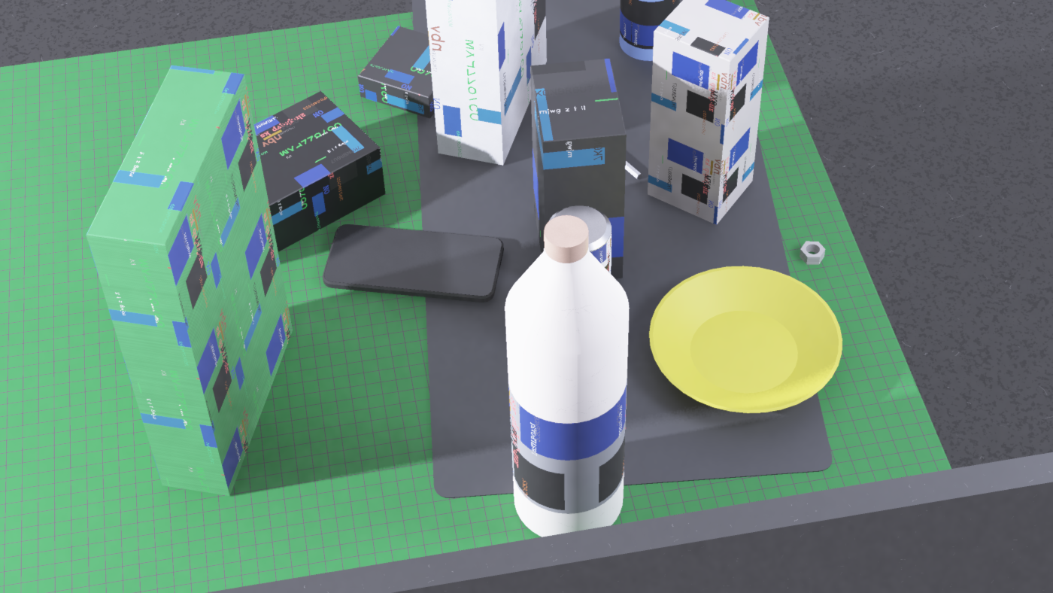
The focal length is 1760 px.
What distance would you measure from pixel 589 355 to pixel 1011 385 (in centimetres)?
120.1

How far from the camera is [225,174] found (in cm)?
131.7

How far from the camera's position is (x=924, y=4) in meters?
2.787

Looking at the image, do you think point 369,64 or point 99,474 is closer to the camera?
point 99,474

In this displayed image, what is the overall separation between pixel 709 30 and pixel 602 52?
297 millimetres

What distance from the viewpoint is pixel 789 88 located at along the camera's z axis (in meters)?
1.748

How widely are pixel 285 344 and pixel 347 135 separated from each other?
0.216 metres

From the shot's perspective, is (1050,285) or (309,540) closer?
(309,540)

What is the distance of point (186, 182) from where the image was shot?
49.33 inches

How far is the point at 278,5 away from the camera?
9.255 feet

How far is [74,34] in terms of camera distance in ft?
9.135

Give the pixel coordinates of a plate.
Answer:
[745,339]

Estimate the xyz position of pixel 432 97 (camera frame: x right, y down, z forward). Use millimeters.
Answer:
(-91, -194, 1717)

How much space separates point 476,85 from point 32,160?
1.459ft

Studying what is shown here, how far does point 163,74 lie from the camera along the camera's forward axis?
178.3 centimetres

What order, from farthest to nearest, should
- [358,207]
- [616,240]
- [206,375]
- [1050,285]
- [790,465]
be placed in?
1. [1050,285]
2. [358,207]
3. [616,240]
4. [790,465]
5. [206,375]

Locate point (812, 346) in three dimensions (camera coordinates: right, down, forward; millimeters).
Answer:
(245, 43, 1513)

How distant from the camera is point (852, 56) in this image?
2709mm
